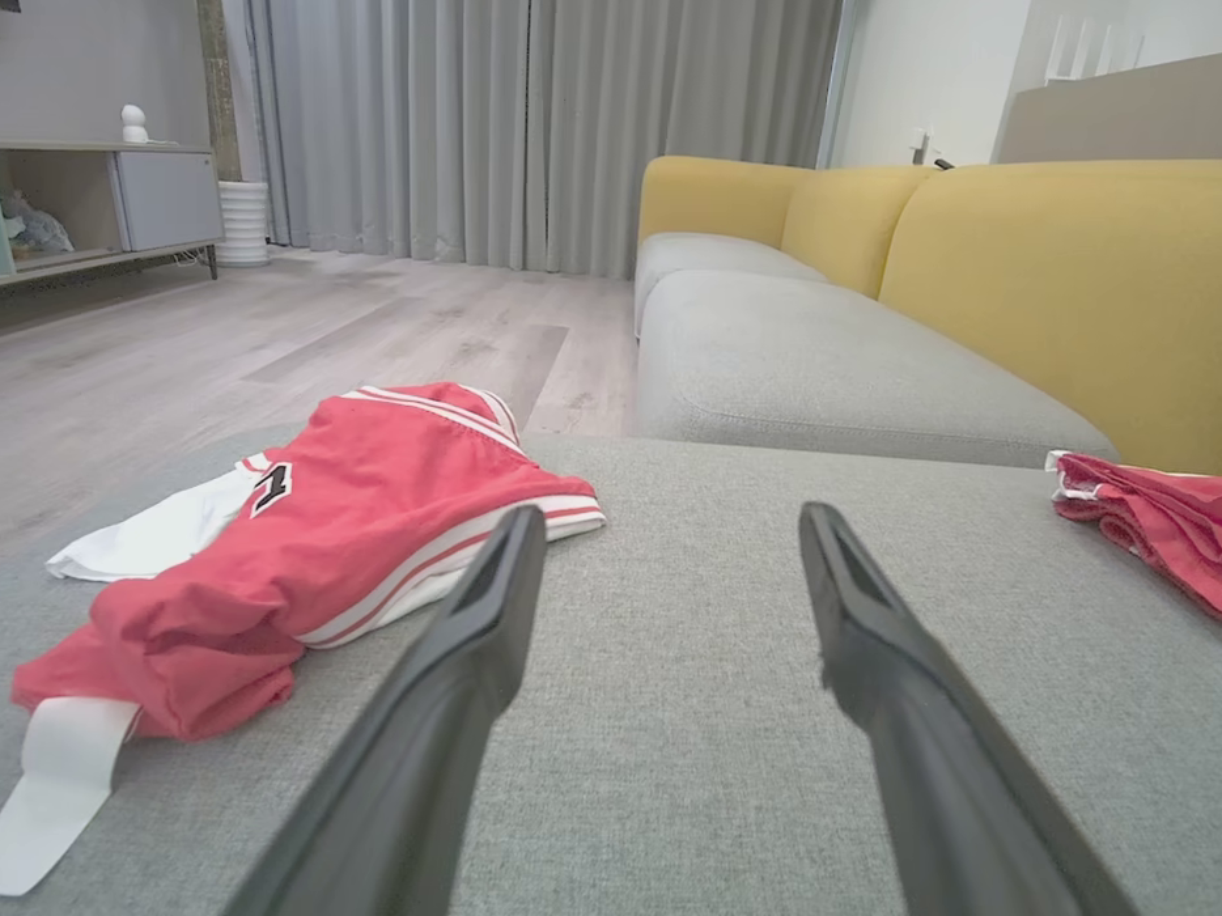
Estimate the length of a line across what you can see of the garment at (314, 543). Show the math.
Actual span: about 23.4 cm
Edge pixels: (23, 705), (516, 433)
Span in the image = sqrt((516 - 23)^2 + (705 - 433)^2) = 563 px
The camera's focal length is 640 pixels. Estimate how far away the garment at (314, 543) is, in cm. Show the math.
Distance = focal length * actual span / span in the image = 640 * 23.4 / 563 = 26.6 cm
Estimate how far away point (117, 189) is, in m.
1.986
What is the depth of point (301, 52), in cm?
314.3
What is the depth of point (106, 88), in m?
2.240
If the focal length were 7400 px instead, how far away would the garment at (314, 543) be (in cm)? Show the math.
Distance = focal length * actual span / span in the image = 7400 * 23.4 / 563 = 307.6 cm
